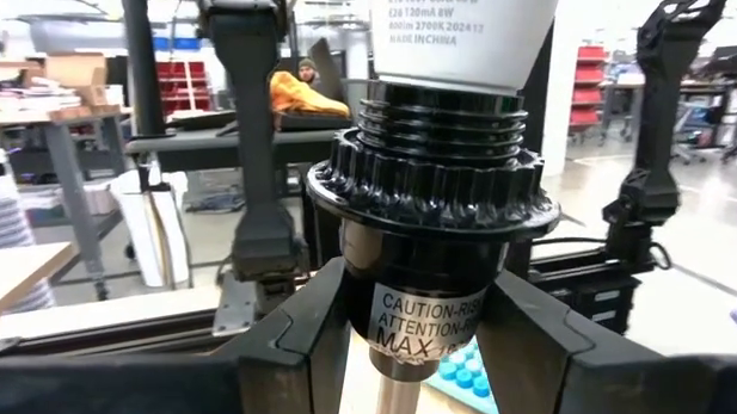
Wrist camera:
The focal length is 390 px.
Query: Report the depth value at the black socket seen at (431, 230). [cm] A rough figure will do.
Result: 7 centimeters from the camera.
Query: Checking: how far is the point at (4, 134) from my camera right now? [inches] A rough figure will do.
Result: I'd estimate 80 inches.
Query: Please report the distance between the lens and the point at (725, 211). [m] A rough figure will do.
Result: It's 3.19 meters away.
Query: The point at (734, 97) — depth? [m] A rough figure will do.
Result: Roughly 4.54 meters.
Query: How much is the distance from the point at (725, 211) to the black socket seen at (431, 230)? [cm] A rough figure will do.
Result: I get 435 centimeters.
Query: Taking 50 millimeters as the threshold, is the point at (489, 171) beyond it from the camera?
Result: Yes
